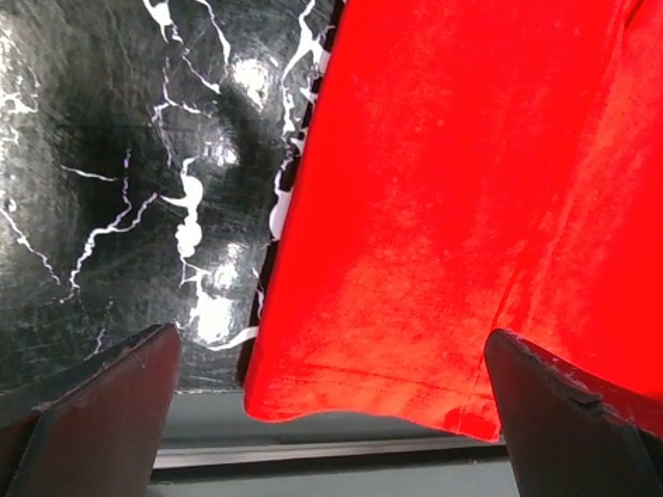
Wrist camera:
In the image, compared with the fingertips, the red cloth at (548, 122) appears higher.
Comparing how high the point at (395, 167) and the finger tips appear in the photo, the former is higher.
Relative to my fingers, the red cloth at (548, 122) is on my right.
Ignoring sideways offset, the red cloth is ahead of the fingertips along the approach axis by 107 millimetres.
